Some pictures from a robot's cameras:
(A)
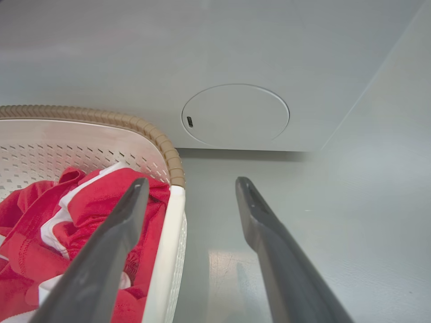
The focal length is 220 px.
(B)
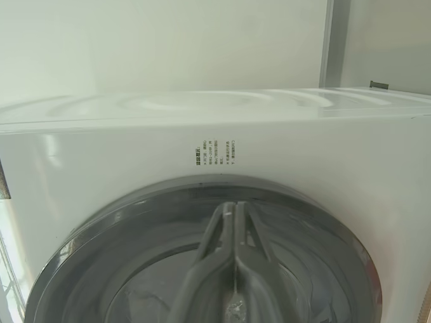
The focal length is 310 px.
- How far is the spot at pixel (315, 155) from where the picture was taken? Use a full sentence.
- Seen from the camera, the spot at pixel (315, 155) lies at a depth of 15.5in.
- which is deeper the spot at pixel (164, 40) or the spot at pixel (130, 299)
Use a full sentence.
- Depth comparison of the spot at pixel (164, 40) and the spot at pixel (130, 299): the farther is the spot at pixel (164, 40).
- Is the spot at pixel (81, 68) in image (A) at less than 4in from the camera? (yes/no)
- no
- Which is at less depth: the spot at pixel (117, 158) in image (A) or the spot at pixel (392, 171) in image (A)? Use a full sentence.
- The nearer to the camera, of the spot at pixel (117, 158) in image (A) and the spot at pixel (392, 171) in image (A), is the spot at pixel (117, 158) in image (A).
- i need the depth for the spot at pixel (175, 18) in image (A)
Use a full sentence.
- The distance from the camera to the spot at pixel (175, 18) in image (A) is 6.3in.
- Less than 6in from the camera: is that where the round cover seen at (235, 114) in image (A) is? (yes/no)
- no
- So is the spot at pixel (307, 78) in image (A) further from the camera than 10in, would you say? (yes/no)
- no
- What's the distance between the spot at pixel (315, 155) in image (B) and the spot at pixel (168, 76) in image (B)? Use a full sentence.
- The 3D distance between the spot at pixel (315, 155) in image (B) and the spot at pixel (168, 76) in image (B) comes to 27.5in.
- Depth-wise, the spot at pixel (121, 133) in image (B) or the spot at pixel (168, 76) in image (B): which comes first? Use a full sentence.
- Of the spot at pixel (121, 133) in image (B) and the spot at pixel (168, 76) in image (B), the camera is closer to the spot at pixel (121, 133) in image (B).
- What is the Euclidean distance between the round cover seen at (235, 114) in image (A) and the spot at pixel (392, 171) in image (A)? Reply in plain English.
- Straight-line distance, the round cover seen at (235, 114) in image (A) to the spot at pixel (392, 171) in image (A): 8.1in.
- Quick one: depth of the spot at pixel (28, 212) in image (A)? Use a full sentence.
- Relative to the camera, the spot at pixel (28, 212) in image (A) sits at a depth of 8.2in.
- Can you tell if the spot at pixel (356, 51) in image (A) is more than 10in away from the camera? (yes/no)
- no
